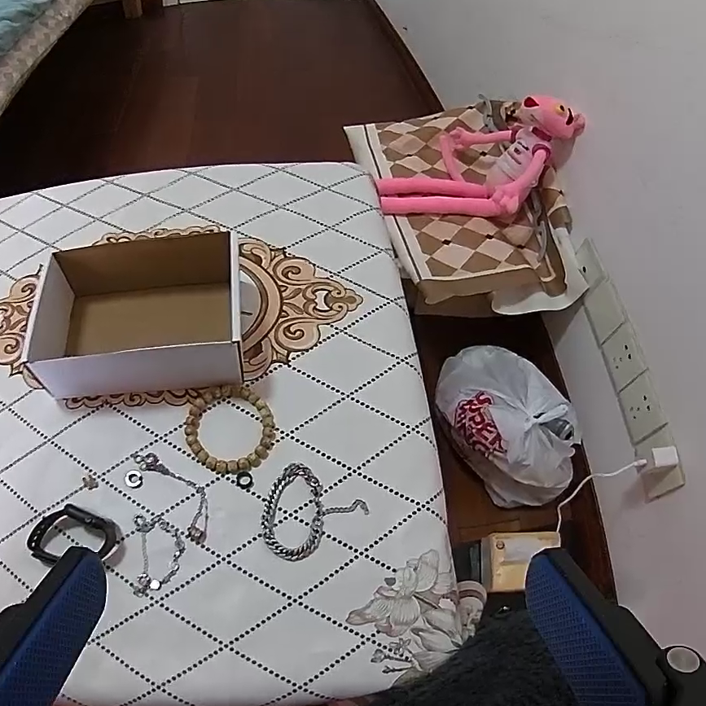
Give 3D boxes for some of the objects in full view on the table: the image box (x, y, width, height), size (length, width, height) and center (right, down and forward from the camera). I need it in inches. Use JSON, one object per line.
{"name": "white cardboard box", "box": [25, 232, 218, 167], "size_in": [7.4, 5.5, 2.7], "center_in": [-7.5, -1.5, 16.4]}

